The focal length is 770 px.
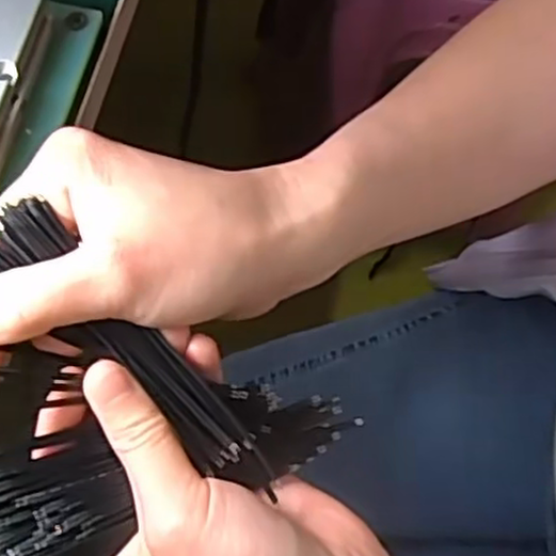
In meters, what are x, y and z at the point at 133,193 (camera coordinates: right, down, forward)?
(-0.042, -0.025, 0.220)

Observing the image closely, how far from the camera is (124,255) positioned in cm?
20.7

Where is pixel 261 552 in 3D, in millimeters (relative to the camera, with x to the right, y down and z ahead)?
(-5, 74, 211)

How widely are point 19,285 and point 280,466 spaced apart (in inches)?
4.03

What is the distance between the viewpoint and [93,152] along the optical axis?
226mm

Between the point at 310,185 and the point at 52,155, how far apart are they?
0.261 ft

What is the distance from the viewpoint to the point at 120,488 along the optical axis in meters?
0.228

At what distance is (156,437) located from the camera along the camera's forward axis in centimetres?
22.3

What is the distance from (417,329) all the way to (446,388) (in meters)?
0.043

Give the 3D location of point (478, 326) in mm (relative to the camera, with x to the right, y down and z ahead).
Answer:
(118, 29, 482)

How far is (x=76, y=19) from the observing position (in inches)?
10.87

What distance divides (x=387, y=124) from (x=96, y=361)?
12.5cm

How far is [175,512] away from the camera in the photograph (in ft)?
0.695

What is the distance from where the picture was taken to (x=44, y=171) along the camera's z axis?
22.4 cm

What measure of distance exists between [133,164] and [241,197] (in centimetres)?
3.4

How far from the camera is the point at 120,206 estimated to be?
0.708 ft

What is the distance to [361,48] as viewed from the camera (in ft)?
2.600
